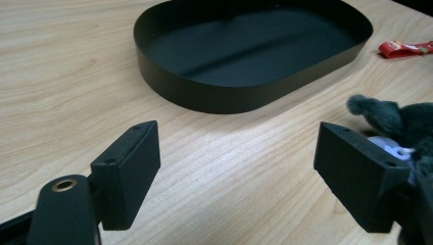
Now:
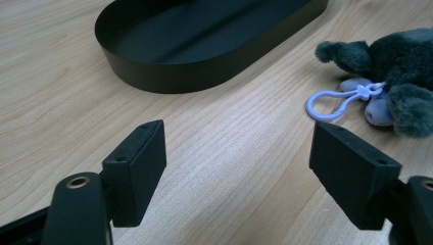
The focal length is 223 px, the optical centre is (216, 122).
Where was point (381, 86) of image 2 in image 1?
[409, 152]
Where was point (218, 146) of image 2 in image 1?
[237, 178]
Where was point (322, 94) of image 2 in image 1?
hidden
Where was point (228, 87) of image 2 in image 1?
[254, 116]
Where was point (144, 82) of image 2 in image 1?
[173, 93]
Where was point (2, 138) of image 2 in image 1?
[15, 120]
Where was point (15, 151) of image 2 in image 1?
[26, 137]
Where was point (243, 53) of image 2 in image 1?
[276, 87]
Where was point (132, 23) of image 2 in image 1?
[167, 29]
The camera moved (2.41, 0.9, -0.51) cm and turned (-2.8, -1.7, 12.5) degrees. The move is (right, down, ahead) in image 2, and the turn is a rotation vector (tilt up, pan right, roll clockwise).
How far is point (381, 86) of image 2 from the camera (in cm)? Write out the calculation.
Same point in image 1: (409, 152)
Lens distortion: small
Without the rotation = (409, 152) rotated by (2.8, 1.7, -12.5) degrees = (421, 97)
Disparity in x = 421 - 381 = 40 px
Pixels from centre = 421 - 216 = 205 px
Depth = (focal length * move right - pixels from centre * move ahead) / disparity = (223 * 2.41 - 205 * (-0.51)) / 40 = (537.43 - (-104.55)) / 40 = 641.98 / 40 = 16.0 cm
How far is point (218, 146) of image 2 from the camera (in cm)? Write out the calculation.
Same point in image 1: (237, 178)
Lens distortion: small
Without the rotation = (237, 178) rotated by (2.8, 1.7, -12.5) degrees = (254, 160)
Disparity in x = 254 - 218 = 36 px
Pixels from centre = 254 - 216 = 38 px
Depth = (focal length * move right - pixels from centre * move ahead) / disparity = (223 * 2.41 - 38 * (-0.51)) / 36 = (537.43 - (-19.38)) / 36 = 556.81 / 36 = 15.5 cm
